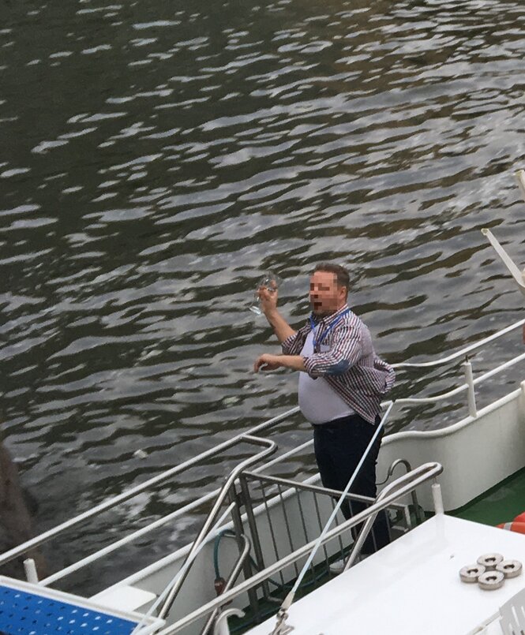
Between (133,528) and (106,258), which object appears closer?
(133,528)

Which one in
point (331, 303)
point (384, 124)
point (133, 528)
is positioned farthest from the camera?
point (384, 124)

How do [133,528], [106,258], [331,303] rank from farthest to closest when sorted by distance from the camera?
1. [106,258]
2. [133,528]
3. [331,303]

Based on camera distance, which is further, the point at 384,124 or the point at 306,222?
the point at 384,124

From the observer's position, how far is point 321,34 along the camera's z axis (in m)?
42.9

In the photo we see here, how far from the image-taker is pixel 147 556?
59.7 feet

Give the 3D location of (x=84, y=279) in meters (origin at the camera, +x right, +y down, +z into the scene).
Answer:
(-2.15, -0.46, 27.59)

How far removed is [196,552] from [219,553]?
2.89 metres

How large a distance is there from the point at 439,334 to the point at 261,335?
1917 mm

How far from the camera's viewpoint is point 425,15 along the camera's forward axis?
4472 centimetres

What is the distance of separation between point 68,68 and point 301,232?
14.4m

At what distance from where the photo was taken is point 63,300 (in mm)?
26812

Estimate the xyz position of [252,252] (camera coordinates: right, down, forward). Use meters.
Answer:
(-0.13, -0.81, 28.27)

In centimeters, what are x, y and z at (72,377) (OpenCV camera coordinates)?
(-197, 62, 2372)

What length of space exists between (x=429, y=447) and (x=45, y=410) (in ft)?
25.8

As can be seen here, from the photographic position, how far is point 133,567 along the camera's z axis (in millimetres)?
18000

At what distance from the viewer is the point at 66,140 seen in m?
35.9

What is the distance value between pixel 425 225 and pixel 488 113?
6.70 meters

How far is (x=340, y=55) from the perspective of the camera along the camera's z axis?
40.7 m

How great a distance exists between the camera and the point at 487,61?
39281 millimetres

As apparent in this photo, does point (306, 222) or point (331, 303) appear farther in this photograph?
point (306, 222)

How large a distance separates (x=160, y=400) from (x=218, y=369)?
3.49 ft

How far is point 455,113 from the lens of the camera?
3562 cm
